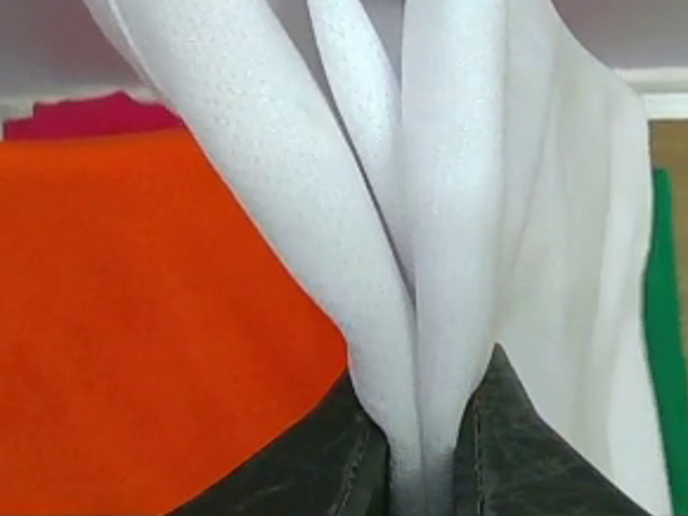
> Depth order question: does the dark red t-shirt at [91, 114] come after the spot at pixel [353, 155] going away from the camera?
yes
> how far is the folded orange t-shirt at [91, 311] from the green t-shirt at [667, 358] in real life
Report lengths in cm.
19
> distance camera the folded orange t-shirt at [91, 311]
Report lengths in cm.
29
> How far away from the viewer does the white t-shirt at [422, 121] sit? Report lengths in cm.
12
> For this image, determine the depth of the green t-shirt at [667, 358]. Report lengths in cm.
31
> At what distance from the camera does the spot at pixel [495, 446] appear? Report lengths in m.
0.09
